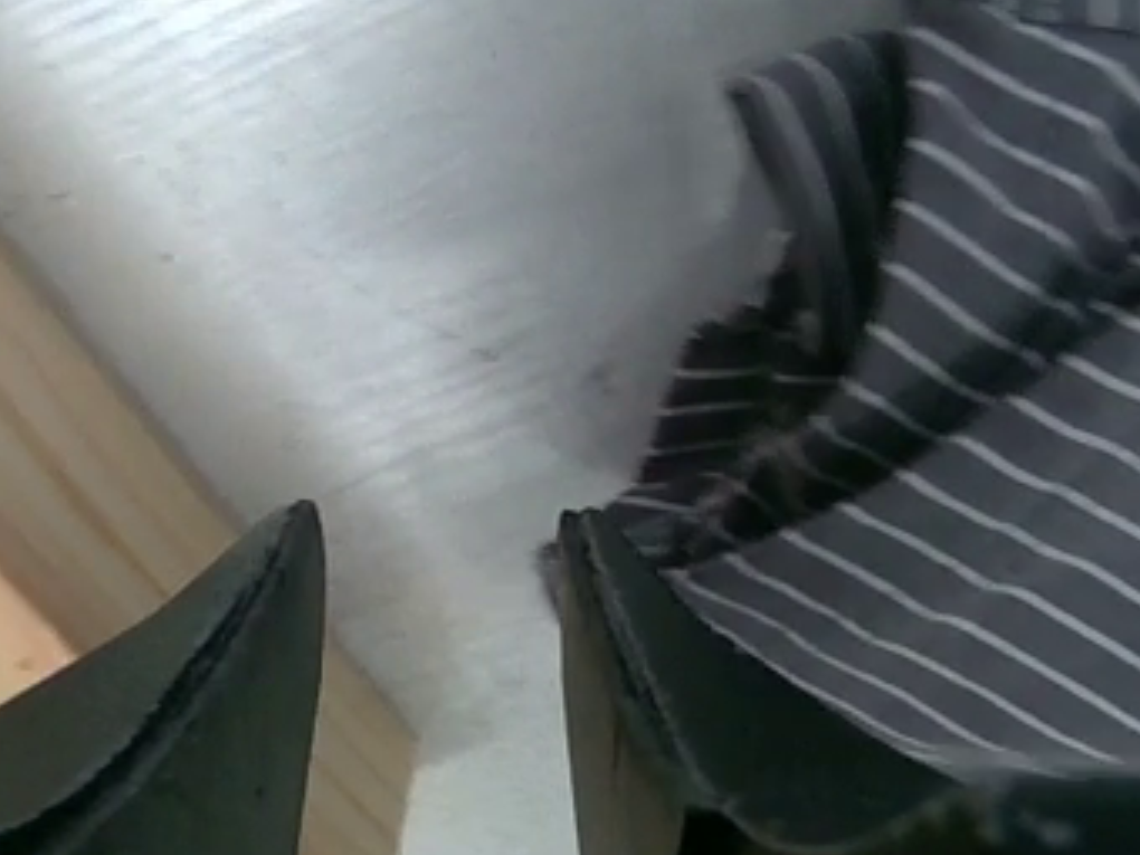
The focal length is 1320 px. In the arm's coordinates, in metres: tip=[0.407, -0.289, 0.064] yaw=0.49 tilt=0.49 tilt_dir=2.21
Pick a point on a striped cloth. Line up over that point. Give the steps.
Striped cloth: pixel (1118, 444)
Spot straight below the gripper: (484, 372)
Gap right in the image ≈ 0.080 m
Gap up in the image ≈ 0.004 m
Image right, in the arm's axes = (cos(yaw), sin(yaw)) = (cos(0.49), sin(0.49)) = (0.882, 0.471)
Image up, in the arm's axes = (-sin(yaw), cos(yaw)) = (-0.471, 0.882)
Move = gap right · image right + gap up · image up = 0.080 · (0.882, 0.471) + 0.004 · (-0.471, 0.882) = (0.069, 0.041) m
Goal = tip + move = (0.407, -0.289) + (0.069, 0.041) = (0.476, -0.248) m
Distance to move = √(0.069² + 0.041²) = 0.080 m
Lined up already (within 0.02 m)? 0.080 ≥ 0.02, so no
